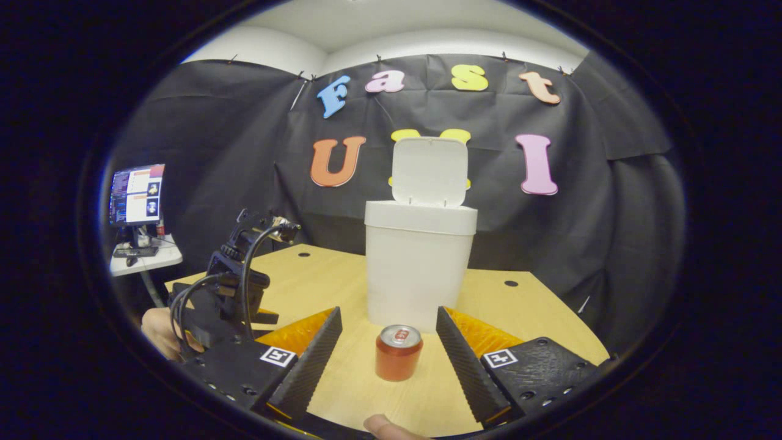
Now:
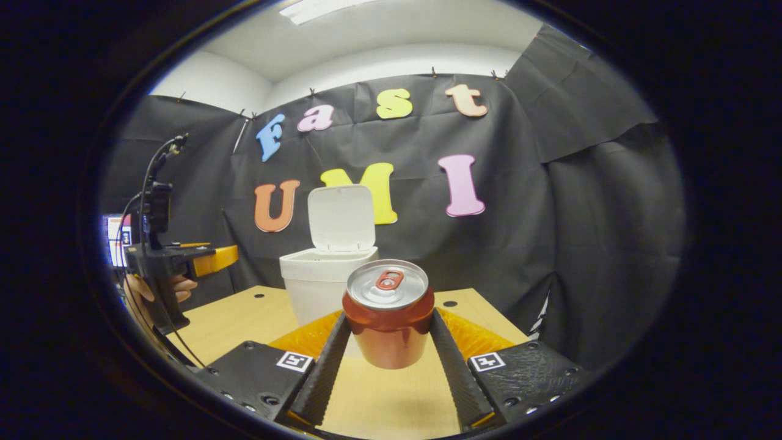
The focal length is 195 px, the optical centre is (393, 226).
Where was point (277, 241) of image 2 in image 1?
[333, 197]
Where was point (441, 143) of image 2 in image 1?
[517, 121]
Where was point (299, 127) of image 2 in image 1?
[367, 88]
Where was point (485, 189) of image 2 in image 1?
[558, 172]
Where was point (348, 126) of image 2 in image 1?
[421, 92]
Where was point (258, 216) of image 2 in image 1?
[315, 169]
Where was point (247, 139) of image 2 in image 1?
[306, 98]
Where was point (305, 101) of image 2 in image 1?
[371, 66]
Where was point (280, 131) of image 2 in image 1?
[345, 90]
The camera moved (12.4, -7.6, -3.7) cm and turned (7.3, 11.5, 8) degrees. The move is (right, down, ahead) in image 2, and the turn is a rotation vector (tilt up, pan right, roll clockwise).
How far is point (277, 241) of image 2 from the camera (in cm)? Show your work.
Match in image 1: (333, 197)
Lens distortion: too large to triangulate
Depth ≈ 87.9 cm
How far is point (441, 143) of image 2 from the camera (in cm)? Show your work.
Match in image 1: (517, 121)
Lens distortion: too large to triangulate
Depth ≈ 80.4 cm
